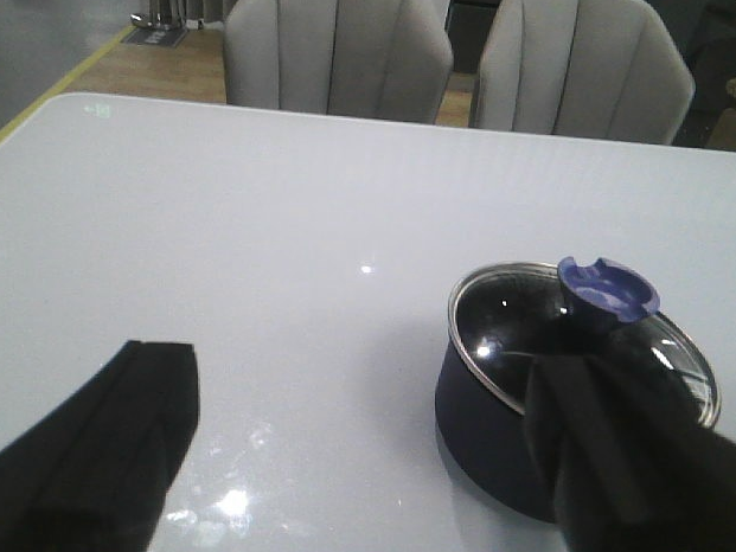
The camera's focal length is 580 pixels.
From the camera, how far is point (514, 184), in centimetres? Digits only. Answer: 75.7
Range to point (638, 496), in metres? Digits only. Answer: 0.077
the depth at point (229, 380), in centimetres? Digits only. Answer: 43.6
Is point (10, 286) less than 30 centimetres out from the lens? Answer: no
